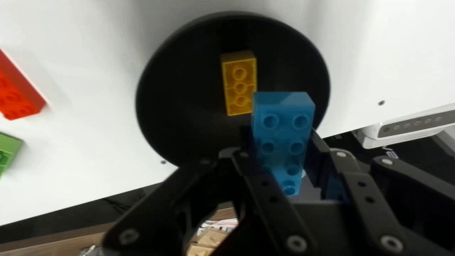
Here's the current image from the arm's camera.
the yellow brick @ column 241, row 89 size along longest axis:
6.2 centimeters
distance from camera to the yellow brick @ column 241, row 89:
24.7 centimeters
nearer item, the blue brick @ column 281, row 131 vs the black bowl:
The blue brick
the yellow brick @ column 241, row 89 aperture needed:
3.1 centimeters
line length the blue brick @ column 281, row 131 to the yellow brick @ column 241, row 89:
11.1 centimeters
